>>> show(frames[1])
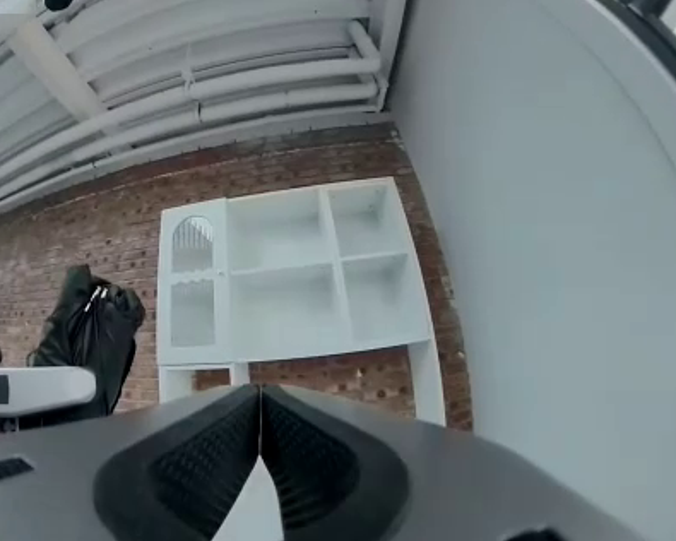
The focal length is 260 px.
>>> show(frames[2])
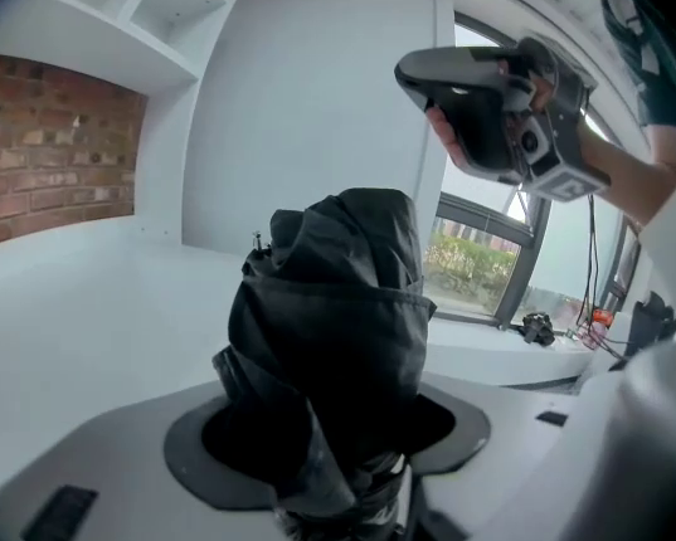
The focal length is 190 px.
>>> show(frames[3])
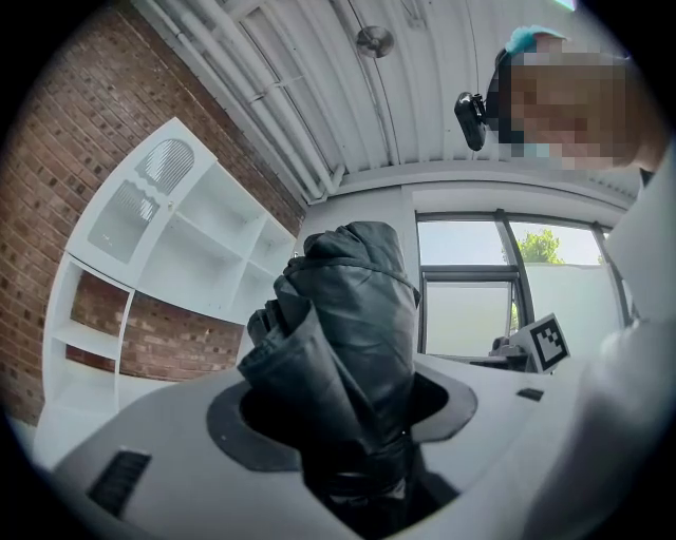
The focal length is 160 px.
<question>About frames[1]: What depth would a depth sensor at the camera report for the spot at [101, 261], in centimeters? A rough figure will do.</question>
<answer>109 centimeters</answer>
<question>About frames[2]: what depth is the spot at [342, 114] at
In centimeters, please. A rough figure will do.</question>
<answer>61 centimeters</answer>
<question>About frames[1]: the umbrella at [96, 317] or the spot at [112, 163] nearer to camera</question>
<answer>The umbrella at [96, 317]</answer>
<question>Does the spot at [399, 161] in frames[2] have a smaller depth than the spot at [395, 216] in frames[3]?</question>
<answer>Yes</answer>
